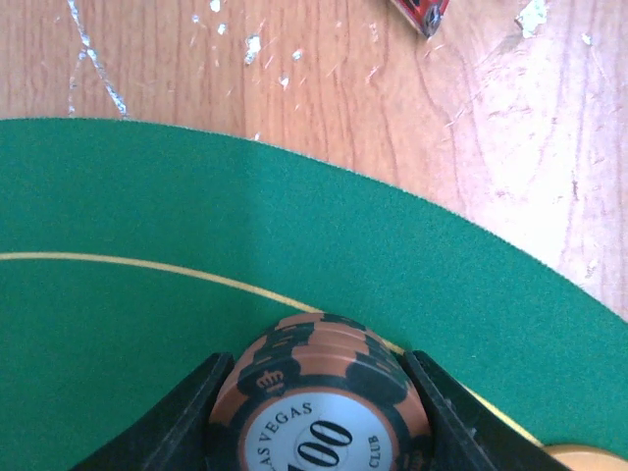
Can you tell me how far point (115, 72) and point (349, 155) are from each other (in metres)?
0.068

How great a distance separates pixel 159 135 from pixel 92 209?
2.7cm

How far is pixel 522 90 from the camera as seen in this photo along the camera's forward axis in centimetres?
9.6

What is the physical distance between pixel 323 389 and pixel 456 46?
0.088m

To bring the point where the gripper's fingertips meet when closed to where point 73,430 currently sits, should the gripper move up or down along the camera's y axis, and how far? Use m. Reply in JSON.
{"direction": "down", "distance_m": 0.018}

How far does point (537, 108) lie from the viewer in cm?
9.5

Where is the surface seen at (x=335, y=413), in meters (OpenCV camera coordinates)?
(0.004, 0.030, 0.065)

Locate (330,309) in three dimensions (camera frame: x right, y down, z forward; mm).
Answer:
(5, 19, 98)

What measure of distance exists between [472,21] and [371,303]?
76 millimetres

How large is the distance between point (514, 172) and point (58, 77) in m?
0.125

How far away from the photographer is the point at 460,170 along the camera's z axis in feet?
0.318

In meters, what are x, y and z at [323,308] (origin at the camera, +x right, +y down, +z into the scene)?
(0.003, 0.018, 0.098)

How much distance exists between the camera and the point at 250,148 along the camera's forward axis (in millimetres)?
99

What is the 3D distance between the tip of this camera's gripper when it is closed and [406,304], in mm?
29

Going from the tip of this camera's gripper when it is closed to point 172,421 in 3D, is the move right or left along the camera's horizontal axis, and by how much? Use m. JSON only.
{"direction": "left", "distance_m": 0.024}

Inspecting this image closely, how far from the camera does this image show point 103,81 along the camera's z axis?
10.4 cm

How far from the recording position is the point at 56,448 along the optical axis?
4.10 inches

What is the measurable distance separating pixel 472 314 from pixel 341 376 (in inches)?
1.83

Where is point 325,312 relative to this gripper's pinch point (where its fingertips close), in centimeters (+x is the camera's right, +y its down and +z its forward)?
(0.2, -1.6, 0.0)

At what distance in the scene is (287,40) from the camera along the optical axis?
0.329 feet

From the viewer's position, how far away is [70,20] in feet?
0.344

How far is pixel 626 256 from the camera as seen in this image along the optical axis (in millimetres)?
94
